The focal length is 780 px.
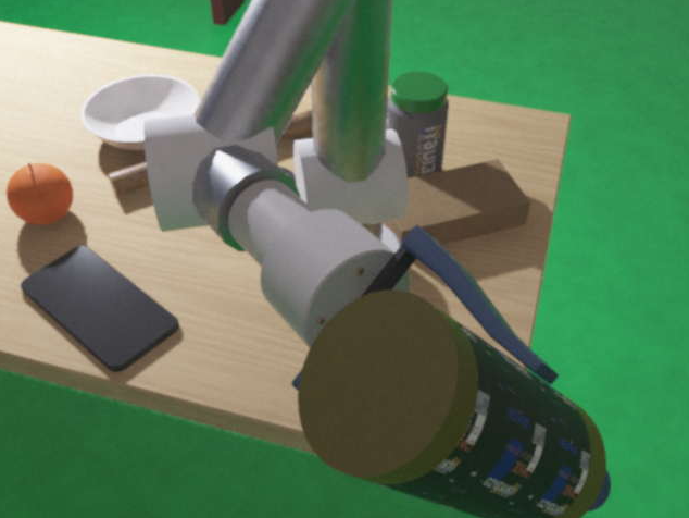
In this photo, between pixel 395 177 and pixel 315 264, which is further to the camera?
pixel 395 177

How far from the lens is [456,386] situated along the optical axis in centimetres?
25.6

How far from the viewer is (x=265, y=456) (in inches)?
53.93

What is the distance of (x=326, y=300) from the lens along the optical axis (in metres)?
0.415

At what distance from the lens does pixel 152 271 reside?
0.779m

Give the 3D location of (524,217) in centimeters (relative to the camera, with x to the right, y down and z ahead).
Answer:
(18.7, -4.4, 81.4)

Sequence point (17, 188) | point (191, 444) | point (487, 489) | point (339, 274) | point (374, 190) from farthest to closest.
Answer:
point (191, 444) > point (17, 188) > point (374, 190) > point (339, 274) > point (487, 489)

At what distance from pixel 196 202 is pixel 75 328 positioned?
263 mm

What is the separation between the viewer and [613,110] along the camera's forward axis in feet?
6.907

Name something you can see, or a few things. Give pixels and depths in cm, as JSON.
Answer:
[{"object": "box", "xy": [463, 202], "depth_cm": 80.0}, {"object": "phone", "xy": [100, 308], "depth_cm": 73.4}, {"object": "jar", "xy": [420, 120], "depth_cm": 79.0}, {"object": "bowl", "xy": [134, 106], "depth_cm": 96.6}]

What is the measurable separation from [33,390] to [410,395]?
1367 millimetres

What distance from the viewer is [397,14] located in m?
2.484

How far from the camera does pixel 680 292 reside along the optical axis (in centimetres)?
163.8

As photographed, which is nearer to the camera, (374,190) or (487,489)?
(487,489)

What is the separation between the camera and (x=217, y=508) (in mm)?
1301

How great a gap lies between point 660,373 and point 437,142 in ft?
2.977

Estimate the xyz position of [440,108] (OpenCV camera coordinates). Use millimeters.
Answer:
(98, -154, 797)

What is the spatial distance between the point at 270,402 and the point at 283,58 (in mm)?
299
